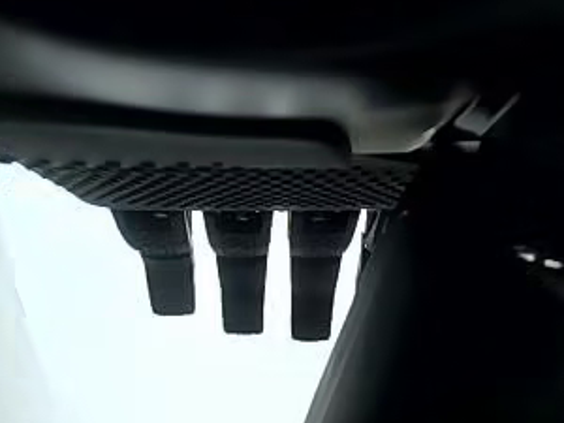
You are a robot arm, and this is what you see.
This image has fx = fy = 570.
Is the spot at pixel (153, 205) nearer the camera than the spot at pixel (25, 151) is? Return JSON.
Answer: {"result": false}
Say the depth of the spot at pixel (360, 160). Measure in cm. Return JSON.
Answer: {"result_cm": 7}
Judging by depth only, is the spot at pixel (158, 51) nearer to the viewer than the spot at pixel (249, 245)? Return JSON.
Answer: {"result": true}
